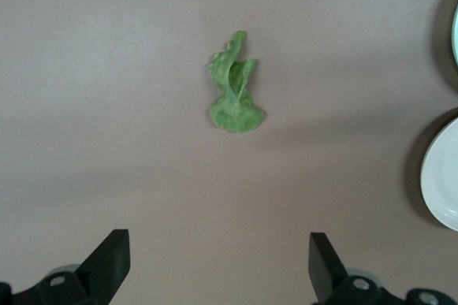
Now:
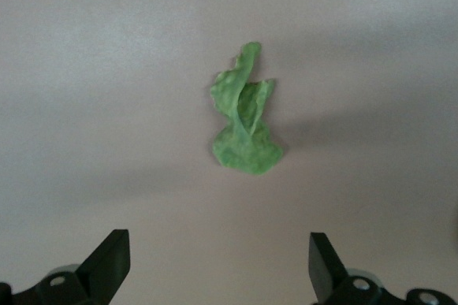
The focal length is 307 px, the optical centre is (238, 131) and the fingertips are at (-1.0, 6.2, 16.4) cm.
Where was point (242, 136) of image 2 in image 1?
[232, 99]
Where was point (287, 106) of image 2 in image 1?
[267, 81]
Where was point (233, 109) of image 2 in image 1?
[225, 78]
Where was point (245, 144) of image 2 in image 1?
[234, 105]
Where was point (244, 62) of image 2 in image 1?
[234, 45]
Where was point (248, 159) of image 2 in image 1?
[237, 118]
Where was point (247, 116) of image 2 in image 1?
[236, 85]
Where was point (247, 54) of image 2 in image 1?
[236, 40]
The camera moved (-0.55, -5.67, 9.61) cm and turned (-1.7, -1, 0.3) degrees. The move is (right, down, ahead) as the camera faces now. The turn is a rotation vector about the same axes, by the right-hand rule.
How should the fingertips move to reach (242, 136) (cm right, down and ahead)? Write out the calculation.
In image 1: (232, 99)
Lens distortion: small
Without the rotation = (232, 99) rotated by (1.7, 1, -0.3) degrees = (237, 90)
Disparity in y = 90 − 136 = -46 px
Pixels from centre = 90 − 131 = -41 px
Depth = (focal length × move down − pixels from centre × move ahead) ÷ disparity = (307 × (-5.67) − (-41) × 9.61) ÷ (-46) = (-1740.69 − (-394.01)) ÷ (-46) = -1346.68 ÷ (-46) = 29.3 cm
Right of the camera = (x − centre x) × depth ÷ focal length = (242 − 238) × 29.3 ÷ 307 = 0.4 cm
Down from the camera = (y − centre y) × depth ÷ focal length = (136 − 131) × 29.3 ÷ 307 = 0.5 cm
From the fingertips = (right, down, depth) − fingertips = (0.4, 0.5, 29.3) − (-1.0, 6.2, 16.4) = (1.4, -5.7, 12.9) cm
Would the fingertips close on that exact spot? no
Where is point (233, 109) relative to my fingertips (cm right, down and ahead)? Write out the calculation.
In image 1: (225, 78)
Lens distortion: small
Without the rotation = (225, 78) rotated by (1.7, 1, -0.3) degrees = (230, 69)
Disparity in y = 69 − 109 = -40 px
Pixels from centre = 69 − 131 = -62 px
Depth = (focal length × move down − pixels from centre × move ahead) ÷ disparity = (307 × (-5.67) − (-62) × 9.61) ÷ (-40) = (-1740.69 − (-595.82)) ÷ (-40) = -1144.87 ÷ (-40) = 28.6 cm
Right of the camera = (x − centre x) × depth ÷ focal length = (233 − 238) × 28.6 ÷ 307 = -0.5 cm
Down from the camera = (y − centre y) × depth ÷ focal length = (109 − 131) × 28.6 ÷ 307 = -2.0 cm
From the fingertips = (right, down, depth) − fingertips = (-0.5, -2.0, 28.6) − (-1.0, 6.2, 16.4) = (0.5, -8.2, 12.2) cm
Would the fingertips close on that exact spot? no
